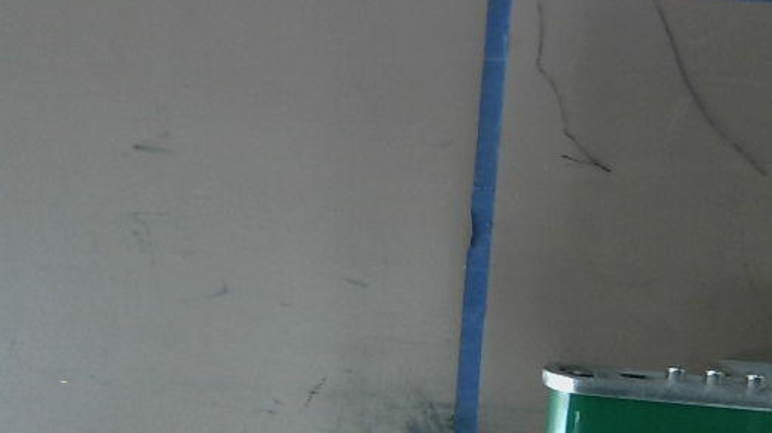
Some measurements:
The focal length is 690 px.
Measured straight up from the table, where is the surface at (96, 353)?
0 millimeters

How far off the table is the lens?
305 millimeters

